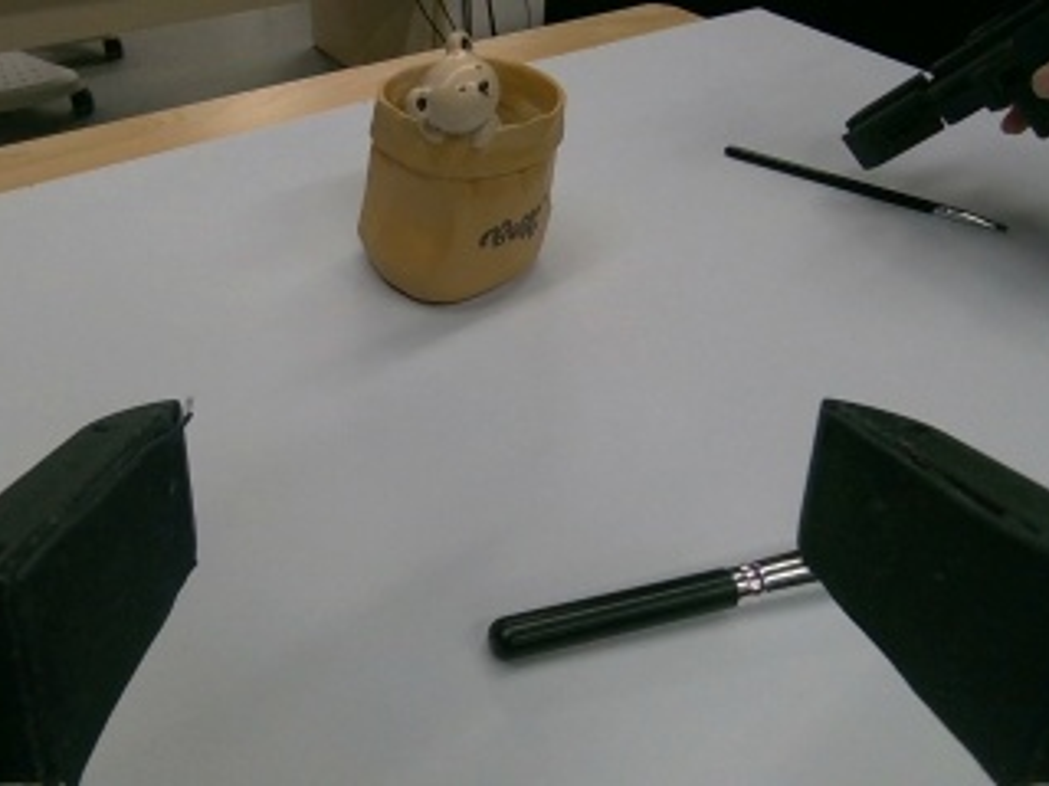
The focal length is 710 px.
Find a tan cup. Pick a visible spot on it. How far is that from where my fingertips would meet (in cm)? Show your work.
Where the fingertips would meet: at (489, 433), depth ≈ 11.2 cm
Tan cup: at (454, 211), depth ≈ 27.5 cm
Ahead = object depth − fingertip depth = 27.5 − 11.2 = 16.3 cm
Right of the fingertips ≈ 0.2 cm
Down from the fingertips ≈ -7.6 cm
Distance = √(ahead² + right² + down²) = √(16.3² + 0.2² + (-7.6)²) = 18.0 cm
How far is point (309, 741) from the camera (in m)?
0.181
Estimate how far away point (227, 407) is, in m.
0.262
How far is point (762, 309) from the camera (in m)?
0.316
